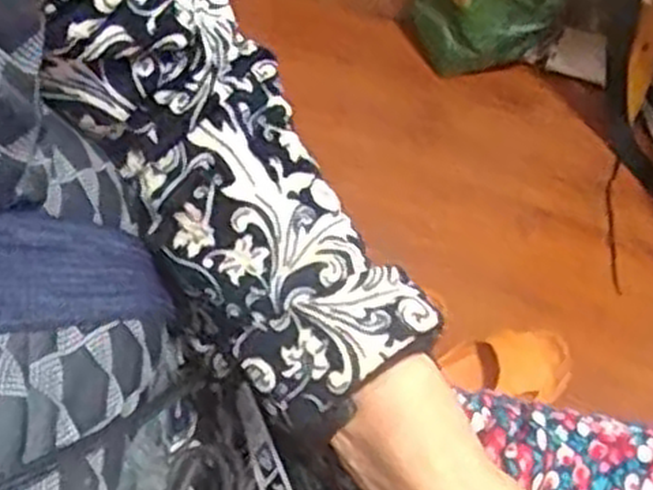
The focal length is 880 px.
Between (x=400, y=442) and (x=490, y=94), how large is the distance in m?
1.316

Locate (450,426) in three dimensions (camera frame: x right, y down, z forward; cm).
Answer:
(4.6, 6.7, 33.0)

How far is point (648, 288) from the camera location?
1215mm

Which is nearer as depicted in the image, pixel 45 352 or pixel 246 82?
pixel 45 352

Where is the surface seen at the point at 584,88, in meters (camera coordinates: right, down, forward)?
(0.445, -0.270, 1.496)

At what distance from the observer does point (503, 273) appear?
1.274 metres

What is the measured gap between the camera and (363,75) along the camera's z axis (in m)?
1.588

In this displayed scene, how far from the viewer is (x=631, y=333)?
120.5 cm

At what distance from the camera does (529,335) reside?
114.6 centimetres

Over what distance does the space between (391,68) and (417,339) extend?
1.282 m

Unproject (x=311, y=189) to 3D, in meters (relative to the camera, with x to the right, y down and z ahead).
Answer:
(-0.006, -0.023, 0.362)

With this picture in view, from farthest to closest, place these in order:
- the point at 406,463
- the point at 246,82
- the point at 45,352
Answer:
the point at 246,82 → the point at 406,463 → the point at 45,352

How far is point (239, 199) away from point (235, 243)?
17 mm

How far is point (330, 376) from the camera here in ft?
1.089

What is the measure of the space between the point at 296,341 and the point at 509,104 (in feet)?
4.227

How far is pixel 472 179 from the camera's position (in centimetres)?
141.1

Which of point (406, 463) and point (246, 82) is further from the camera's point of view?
point (246, 82)

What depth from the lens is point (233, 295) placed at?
1.152 feet

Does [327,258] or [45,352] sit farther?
[327,258]

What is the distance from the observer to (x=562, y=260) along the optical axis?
4.146 feet

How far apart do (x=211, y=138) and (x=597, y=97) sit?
1.255m

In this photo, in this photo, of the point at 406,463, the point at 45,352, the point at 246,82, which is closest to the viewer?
the point at 45,352

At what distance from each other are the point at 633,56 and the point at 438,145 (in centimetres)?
34.0
